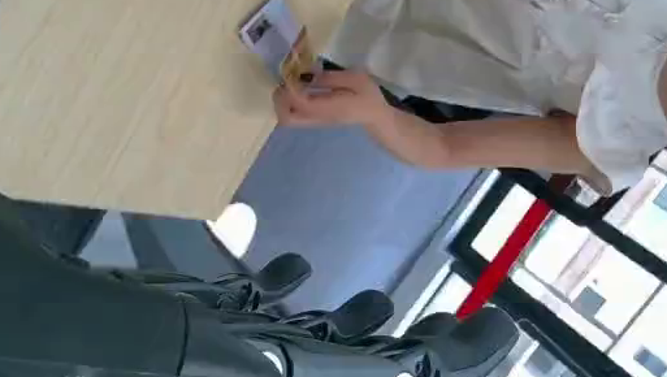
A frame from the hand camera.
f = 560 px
I'd like the distance from the camera to the card at <274, 37>.
57.5cm

Depth to the spot at <471, 209>, please.
363.3cm

Less than 100cm between the lens and the spot at <181, 172>? Write 1 for yes and 0 for no.
1

For the spot at <274, 98> and the spot at <95, 34>, whose distance to the camera is larger?
The spot at <274, 98>

Say whether the spot at <63, 126> sits closer to the lens than the spot at <626, 234> does. Write 1 for yes and 0 for no.
1

distance from camera to the spot at <583, 141>?
77.1cm

What's the 3D distance the spot at <95, 34> to the card at <274, 37>?
17.8cm

What's the straight distance from the spot at <471, 209> over to the spot at <583, 141>?
292.2cm

